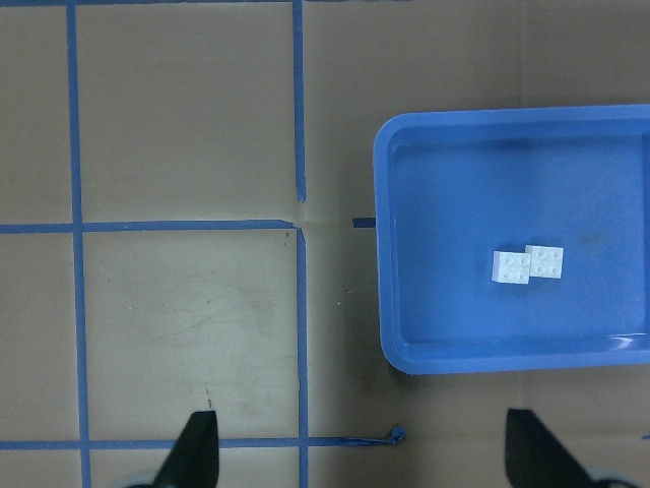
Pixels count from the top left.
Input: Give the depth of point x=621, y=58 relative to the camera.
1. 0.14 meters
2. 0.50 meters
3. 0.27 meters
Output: 2.
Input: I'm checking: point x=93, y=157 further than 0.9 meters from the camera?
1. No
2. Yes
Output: 1.
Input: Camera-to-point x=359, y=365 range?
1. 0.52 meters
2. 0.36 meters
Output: 1.
